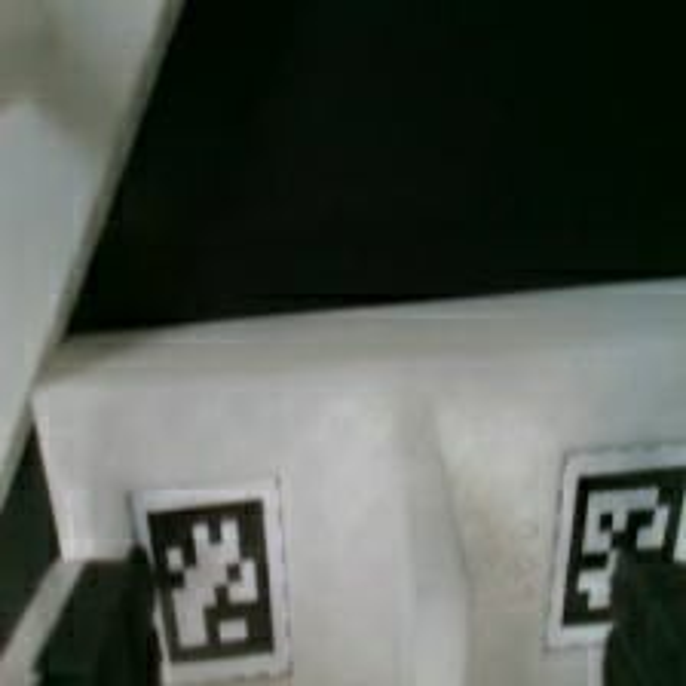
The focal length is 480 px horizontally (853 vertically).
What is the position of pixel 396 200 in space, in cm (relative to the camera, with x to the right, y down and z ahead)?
(0.9, -1.4, 8.5)

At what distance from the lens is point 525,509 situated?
85 millimetres

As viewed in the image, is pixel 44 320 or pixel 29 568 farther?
pixel 29 568

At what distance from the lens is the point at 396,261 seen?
0.088 m

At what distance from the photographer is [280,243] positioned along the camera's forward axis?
8.7 centimetres

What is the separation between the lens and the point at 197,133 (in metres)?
0.081

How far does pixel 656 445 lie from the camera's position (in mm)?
83

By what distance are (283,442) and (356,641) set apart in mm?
27

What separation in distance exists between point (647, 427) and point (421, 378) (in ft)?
0.128

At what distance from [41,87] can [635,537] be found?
104 millimetres

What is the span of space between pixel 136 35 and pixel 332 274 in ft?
0.125

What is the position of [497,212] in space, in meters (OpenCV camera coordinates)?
(0.027, -0.012, 0.086)

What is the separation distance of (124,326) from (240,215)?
0.079 ft

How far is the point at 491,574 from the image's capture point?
88 mm

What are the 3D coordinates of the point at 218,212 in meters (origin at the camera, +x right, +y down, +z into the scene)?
(-0.023, -0.012, 0.085)

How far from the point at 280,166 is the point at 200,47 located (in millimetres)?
16

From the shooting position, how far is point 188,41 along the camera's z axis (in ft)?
0.251

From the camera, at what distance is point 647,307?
83 mm

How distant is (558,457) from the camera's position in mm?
83
